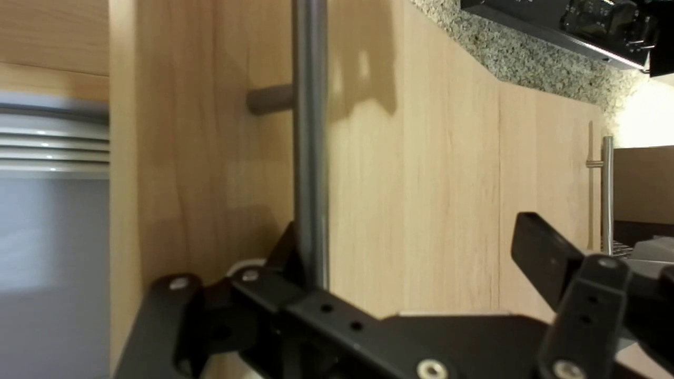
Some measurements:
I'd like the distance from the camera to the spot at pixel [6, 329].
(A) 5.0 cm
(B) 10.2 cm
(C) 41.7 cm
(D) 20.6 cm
C
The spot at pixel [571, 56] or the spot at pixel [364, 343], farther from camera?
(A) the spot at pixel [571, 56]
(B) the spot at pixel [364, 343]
A
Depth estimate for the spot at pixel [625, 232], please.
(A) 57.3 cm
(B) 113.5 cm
B
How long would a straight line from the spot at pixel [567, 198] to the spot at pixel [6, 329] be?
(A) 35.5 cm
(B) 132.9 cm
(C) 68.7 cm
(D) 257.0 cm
C
